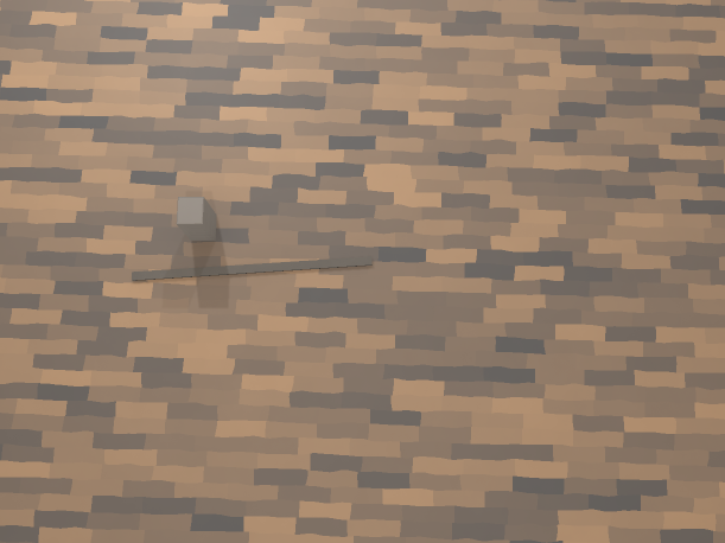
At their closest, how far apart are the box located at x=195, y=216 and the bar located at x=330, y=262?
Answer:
3.0 centimetres.
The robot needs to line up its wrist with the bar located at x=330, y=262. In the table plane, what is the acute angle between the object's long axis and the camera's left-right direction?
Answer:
3°.
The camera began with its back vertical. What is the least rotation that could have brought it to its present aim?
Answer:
78°.
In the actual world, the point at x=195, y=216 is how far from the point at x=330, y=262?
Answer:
15.3 centimetres.
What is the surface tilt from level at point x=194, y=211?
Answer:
0°.
